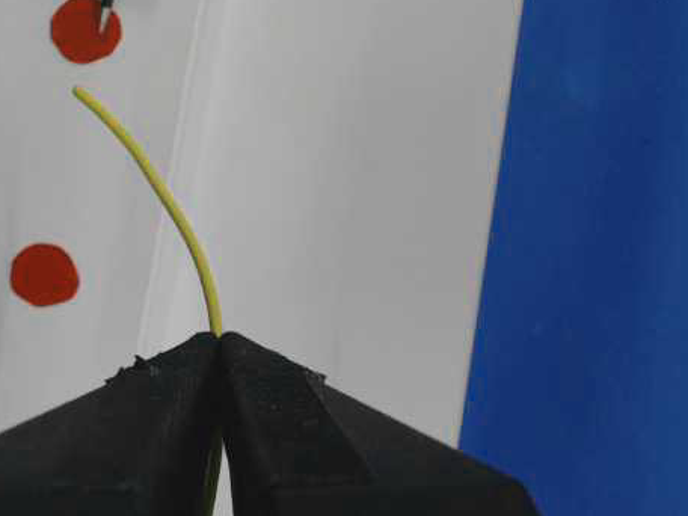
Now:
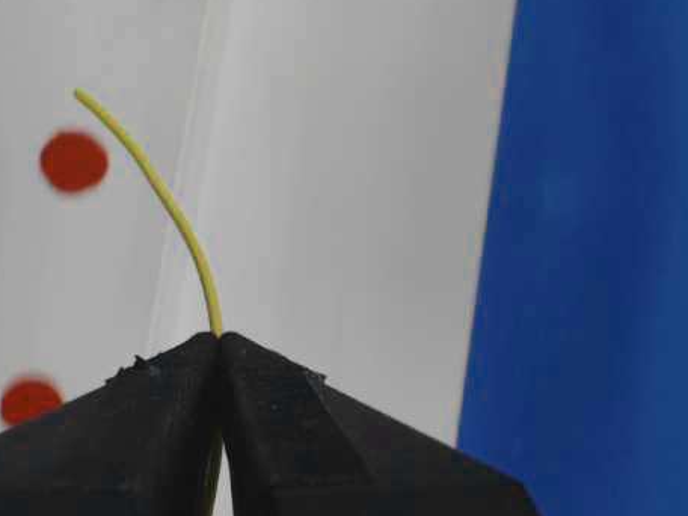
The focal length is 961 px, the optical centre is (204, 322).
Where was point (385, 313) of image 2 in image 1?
[402, 196]
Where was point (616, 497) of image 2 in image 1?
[635, 386]
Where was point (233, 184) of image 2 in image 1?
[248, 63]
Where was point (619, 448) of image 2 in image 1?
[639, 337]
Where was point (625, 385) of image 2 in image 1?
[646, 273]
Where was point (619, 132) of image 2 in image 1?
[643, 15]
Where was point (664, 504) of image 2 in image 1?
[684, 394]
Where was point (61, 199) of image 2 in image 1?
[73, 67]
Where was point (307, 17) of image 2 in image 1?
out of view
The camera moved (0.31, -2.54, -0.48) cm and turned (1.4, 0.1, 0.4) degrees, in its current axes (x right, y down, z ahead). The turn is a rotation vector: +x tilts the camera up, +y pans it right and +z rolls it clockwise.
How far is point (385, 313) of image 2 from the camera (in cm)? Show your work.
Match in image 1: (402, 196)
Lens distortion: small
With the camera's turn undone = (402, 196) rotated by (-1.4, -0.1, -0.4) degrees = (399, 218)
Parallax in y = 218 − 313 = -95 px
Pixels from centre = 218 − 322 = -104 px
Depth = (focal length × move down − pixels from centre × move ahead) ÷ parallax = (961 × (-2.54) − (-104) × (-0.48)) ÷ (-95) = (-2440.94 − 49.92) ÷ (-95) = -2490.86 ÷ (-95) = 26.2 cm
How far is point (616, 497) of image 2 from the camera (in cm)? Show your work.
Match in image 1: (635, 386)
Lens distortion: small
With the camera's turn undone = (635, 386) rotated by (-1.4, -0.1, -0.4) degrees = (634, 407)
Parallax in y = 407 − 497 = -90 px
Pixels from centre = 407 − 322 = 85 px
Depth = (focal length × move down − pixels from centre × move ahead) ÷ parallax = (961 × (-2.54) − 85 × (-0.48)) ÷ (-90) = (-2440.94 − (-40.8)) ÷ (-90) = -2400.14 ÷ (-90) = 26.7 cm
